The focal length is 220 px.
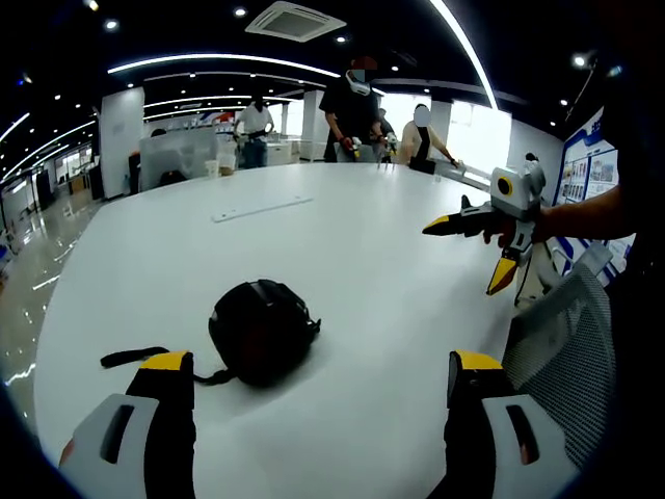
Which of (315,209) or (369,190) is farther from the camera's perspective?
(369,190)

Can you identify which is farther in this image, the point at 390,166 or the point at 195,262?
the point at 390,166

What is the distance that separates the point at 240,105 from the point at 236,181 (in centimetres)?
636.1

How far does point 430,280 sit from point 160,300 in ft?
1.40

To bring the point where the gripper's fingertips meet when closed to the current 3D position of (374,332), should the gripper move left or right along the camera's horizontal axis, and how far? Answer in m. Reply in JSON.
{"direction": "right", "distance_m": 0.052}

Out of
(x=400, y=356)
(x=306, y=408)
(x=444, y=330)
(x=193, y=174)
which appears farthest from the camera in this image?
(x=193, y=174)

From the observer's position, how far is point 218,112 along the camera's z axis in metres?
4.90

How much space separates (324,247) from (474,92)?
5492 mm

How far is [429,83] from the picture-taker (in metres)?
3.48

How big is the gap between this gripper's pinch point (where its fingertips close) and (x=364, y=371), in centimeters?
10.9

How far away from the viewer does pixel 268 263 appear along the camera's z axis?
13.67 inches

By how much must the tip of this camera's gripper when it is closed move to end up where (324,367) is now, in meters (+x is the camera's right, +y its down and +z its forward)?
(-0.006, 0.057, 0.085)

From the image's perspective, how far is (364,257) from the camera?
0.39m

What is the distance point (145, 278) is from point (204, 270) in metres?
0.11

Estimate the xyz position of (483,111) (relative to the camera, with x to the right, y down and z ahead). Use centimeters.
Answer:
(344.0, -310.6, 314.0)

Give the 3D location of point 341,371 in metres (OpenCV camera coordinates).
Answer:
(0.014, 0.120, 0.198)

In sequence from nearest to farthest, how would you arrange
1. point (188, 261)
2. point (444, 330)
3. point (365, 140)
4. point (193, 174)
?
point (444, 330) → point (188, 261) → point (193, 174) → point (365, 140)

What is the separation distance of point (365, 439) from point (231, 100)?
7279 mm

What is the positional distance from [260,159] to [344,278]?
10.020 feet

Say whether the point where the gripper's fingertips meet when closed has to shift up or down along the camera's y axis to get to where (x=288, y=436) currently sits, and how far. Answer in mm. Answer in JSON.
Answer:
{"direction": "down", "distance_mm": 96}

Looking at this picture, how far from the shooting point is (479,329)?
245mm

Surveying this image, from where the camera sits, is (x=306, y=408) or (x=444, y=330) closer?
(x=306, y=408)

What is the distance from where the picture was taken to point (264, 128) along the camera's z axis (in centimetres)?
261.3

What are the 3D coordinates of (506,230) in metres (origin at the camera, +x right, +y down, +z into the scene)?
(0.253, -0.032, 0.233)

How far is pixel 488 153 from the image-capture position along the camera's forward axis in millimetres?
3408

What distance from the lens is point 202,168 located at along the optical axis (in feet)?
3.10

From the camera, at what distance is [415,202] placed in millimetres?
762
